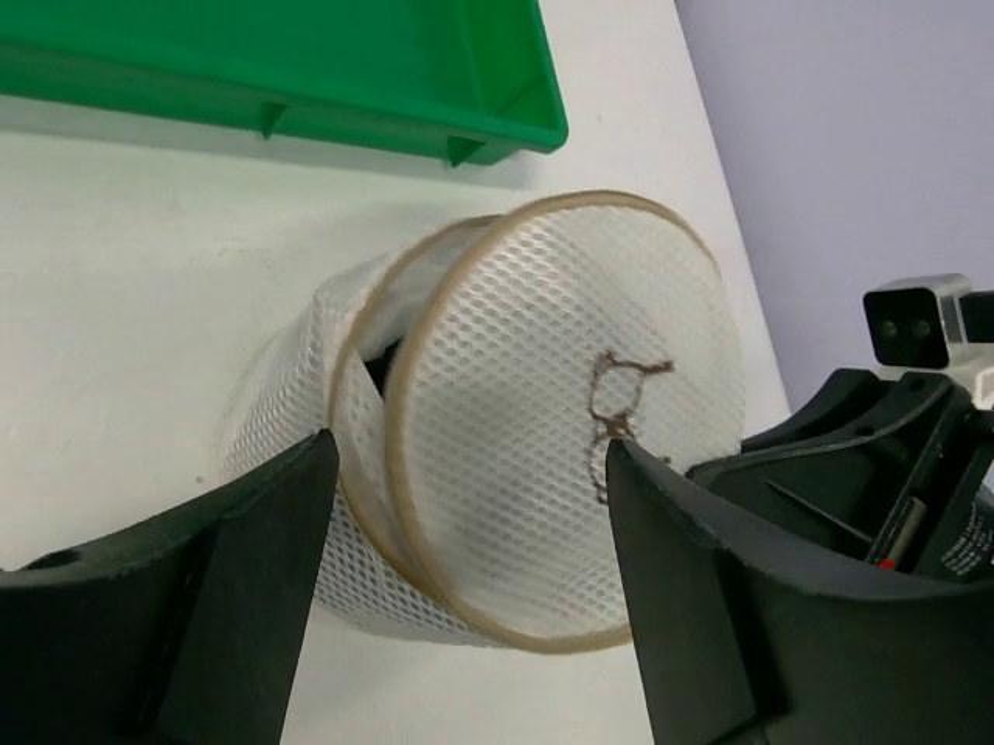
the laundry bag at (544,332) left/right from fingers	Right: 0.021 meters.
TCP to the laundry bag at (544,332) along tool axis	0.054 meters.
